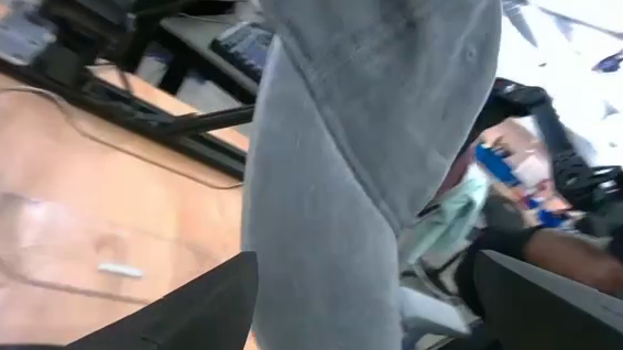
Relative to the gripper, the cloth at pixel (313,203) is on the left.
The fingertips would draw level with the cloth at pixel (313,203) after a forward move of 2.6cm.
